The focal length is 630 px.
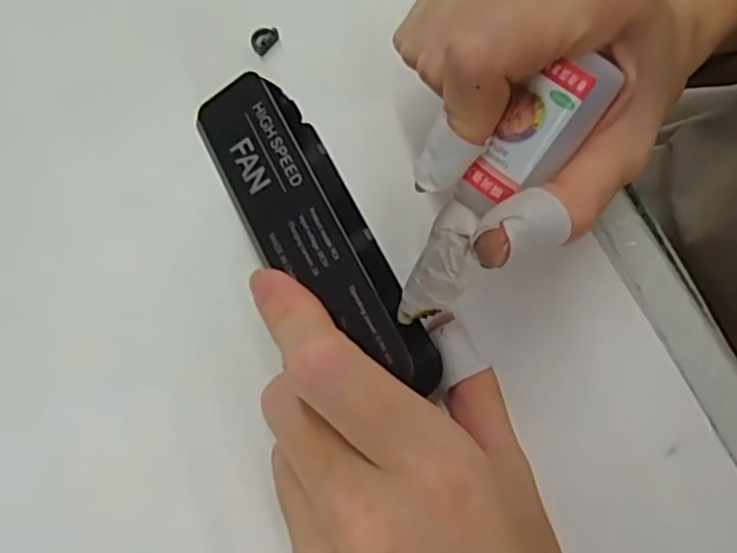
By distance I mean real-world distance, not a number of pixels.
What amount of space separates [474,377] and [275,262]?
0.07m

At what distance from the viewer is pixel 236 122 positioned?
7.18 inches

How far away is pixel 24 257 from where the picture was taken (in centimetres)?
23.2

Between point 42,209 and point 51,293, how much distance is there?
0.03m

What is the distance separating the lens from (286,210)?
0.17 meters

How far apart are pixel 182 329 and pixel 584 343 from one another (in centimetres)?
13.9

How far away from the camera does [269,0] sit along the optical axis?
237 millimetres

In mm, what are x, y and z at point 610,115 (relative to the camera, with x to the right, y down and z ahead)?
(62, -42, 161)

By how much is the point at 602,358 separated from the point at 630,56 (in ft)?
0.33

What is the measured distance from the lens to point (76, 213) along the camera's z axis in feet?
0.77

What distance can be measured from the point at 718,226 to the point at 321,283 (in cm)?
20.5

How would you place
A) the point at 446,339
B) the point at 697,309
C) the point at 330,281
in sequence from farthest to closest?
the point at 697,309, the point at 446,339, the point at 330,281

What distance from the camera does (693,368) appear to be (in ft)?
0.68

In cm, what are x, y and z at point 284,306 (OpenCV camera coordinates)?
(-2.1, 0.7, 15.6)

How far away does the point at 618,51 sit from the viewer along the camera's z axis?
0.15 m

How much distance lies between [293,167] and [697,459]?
154mm

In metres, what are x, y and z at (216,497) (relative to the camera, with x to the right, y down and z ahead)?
(-0.048, 0.070, 0.200)

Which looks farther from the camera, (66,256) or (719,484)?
(66,256)

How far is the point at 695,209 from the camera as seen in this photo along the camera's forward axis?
30.8 centimetres

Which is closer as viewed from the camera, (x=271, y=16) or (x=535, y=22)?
(x=535, y=22)

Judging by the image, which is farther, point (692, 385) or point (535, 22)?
point (692, 385)

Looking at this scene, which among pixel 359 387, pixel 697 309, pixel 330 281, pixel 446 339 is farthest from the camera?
pixel 697 309

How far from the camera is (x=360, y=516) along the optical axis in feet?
0.45
